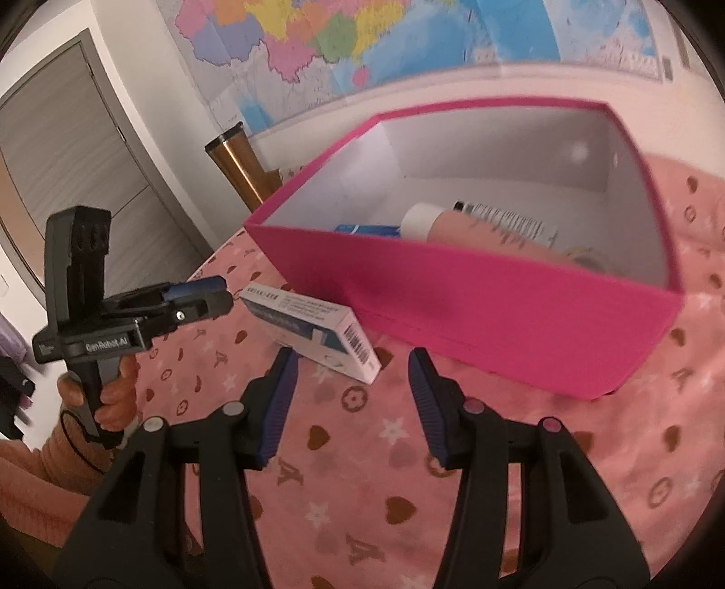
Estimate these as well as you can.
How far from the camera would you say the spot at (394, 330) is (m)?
0.203 m
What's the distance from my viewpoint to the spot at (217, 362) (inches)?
10.8 in
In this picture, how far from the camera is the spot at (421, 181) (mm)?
358 mm
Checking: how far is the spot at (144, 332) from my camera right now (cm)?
12.6 cm
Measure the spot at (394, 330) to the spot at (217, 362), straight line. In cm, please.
20.0 cm
